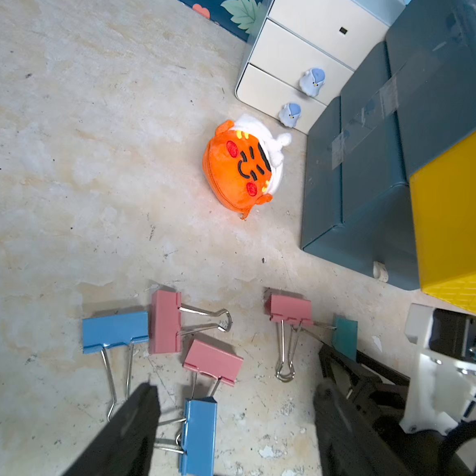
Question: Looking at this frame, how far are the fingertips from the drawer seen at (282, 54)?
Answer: 37.9 centimeters

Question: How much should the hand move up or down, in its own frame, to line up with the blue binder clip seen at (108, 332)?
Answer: 7.8 centimeters down

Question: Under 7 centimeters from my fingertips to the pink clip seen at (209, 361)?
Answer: No

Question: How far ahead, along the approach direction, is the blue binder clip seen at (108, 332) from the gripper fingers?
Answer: 10.7 centimeters

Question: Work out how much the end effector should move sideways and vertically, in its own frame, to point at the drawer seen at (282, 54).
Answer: 5.2 centimeters right, 12.7 centimeters up

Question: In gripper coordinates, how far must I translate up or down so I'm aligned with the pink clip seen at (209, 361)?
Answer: 11.7 centimeters down

